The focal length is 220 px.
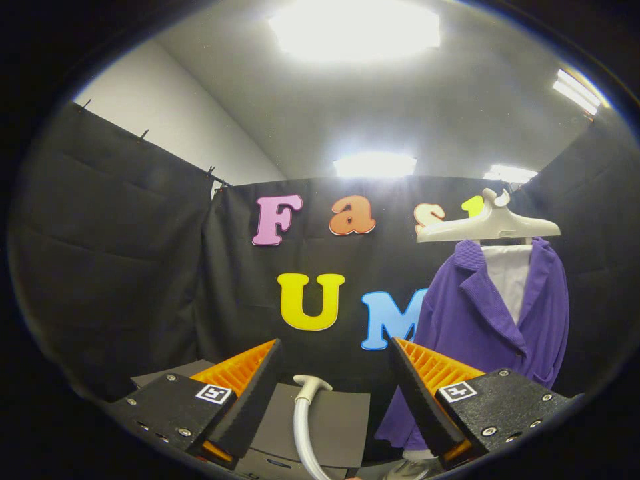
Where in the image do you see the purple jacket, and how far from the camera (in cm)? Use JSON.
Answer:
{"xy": [490, 319], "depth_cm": 26.8}

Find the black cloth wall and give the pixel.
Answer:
[122, 267]

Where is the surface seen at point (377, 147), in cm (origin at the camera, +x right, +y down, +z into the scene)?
(74.7, -143.1, 261.8)

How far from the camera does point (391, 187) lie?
1.10 metres

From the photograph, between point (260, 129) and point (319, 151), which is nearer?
point (260, 129)

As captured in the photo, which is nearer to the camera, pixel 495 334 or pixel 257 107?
pixel 495 334

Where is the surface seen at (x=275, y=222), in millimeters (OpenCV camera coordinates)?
(-232, -106, 1121)

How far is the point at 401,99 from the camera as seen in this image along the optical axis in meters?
1.68

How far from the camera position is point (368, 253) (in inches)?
38.49

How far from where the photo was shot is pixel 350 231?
40.93 inches

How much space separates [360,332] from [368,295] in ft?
0.62

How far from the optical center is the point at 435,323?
32.8 cm

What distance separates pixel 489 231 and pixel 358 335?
719 mm

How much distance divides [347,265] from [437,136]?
240.6 centimetres

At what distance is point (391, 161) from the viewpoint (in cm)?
290.3

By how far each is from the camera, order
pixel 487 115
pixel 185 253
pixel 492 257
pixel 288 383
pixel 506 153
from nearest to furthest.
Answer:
1. pixel 492 257
2. pixel 288 383
3. pixel 185 253
4. pixel 487 115
5. pixel 506 153

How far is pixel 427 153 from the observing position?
255.7 centimetres

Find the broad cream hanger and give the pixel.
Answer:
(490, 226)

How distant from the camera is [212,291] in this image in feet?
3.29

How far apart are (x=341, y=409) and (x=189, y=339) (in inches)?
35.39
